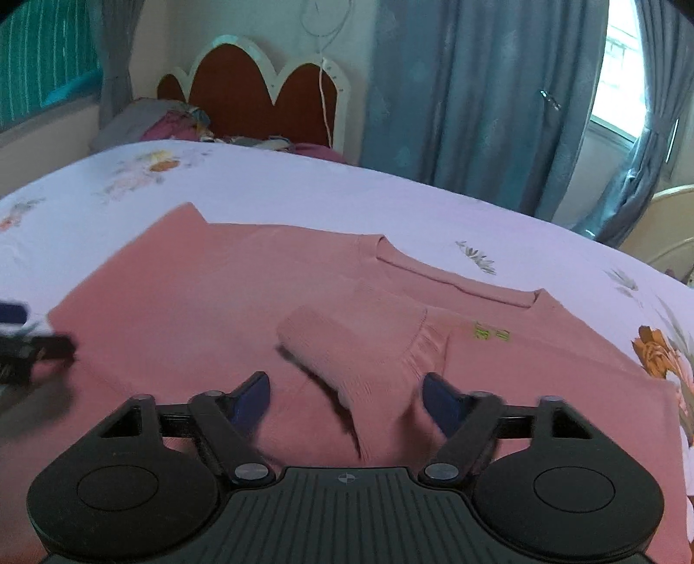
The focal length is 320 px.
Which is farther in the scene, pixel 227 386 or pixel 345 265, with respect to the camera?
pixel 345 265

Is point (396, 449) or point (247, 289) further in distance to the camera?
point (247, 289)

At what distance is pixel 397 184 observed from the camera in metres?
0.443

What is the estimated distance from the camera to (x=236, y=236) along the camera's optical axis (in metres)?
0.295

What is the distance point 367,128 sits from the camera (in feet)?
3.876

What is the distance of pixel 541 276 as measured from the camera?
11.54 inches

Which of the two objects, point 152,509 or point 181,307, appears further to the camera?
point 181,307

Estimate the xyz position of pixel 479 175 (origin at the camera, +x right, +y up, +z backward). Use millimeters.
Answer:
(525, 451, -1084)

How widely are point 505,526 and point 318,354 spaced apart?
12.1 centimetres

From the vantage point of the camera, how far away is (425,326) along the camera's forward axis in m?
0.209

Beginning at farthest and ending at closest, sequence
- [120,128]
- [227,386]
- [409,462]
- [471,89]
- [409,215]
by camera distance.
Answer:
1. [120,128]
2. [471,89]
3. [409,215]
4. [227,386]
5. [409,462]

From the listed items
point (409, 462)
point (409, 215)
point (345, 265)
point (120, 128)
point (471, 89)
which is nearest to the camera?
point (409, 462)

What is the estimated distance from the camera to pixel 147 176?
1.416 ft

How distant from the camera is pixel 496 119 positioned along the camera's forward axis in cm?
93.2

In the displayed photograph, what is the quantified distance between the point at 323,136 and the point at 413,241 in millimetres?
1173

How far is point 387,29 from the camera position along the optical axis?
35.27 inches

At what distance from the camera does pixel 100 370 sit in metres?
0.163

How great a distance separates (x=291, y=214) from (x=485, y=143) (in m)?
0.988

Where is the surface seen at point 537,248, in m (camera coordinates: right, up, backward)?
(0.238, 0.056, -0.337)

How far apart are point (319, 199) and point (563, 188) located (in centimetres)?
100.2

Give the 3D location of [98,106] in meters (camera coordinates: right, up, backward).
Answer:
(-1.445, 1.120, -1.262)

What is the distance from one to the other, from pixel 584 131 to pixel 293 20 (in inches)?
50.71

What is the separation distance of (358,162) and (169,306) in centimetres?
127.9
